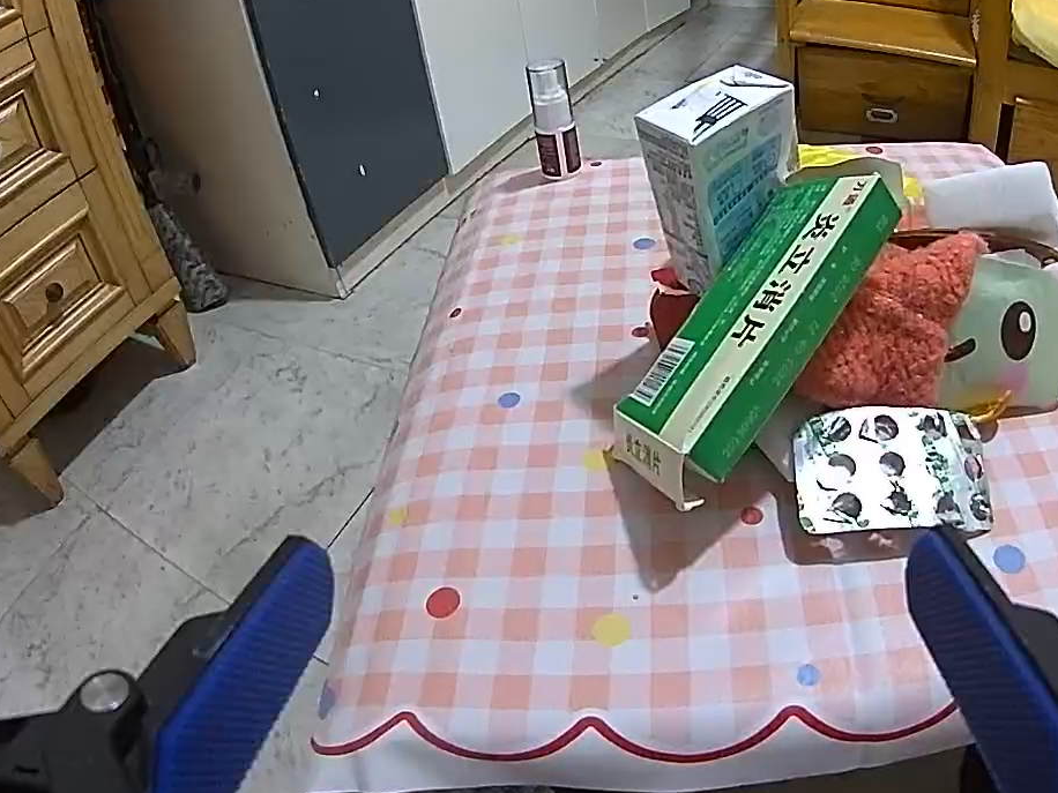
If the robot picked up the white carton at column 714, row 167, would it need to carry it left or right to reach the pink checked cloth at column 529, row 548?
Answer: left
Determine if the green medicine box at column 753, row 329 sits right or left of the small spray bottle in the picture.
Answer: right
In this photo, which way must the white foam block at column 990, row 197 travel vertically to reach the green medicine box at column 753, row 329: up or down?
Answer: down
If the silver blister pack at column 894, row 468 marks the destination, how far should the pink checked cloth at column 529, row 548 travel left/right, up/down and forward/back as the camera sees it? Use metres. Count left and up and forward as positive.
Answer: [-0.153, +0.036, -0.018]
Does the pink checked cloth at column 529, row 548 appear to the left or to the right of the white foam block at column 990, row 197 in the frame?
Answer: left
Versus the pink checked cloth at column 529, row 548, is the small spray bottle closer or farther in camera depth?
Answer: farther
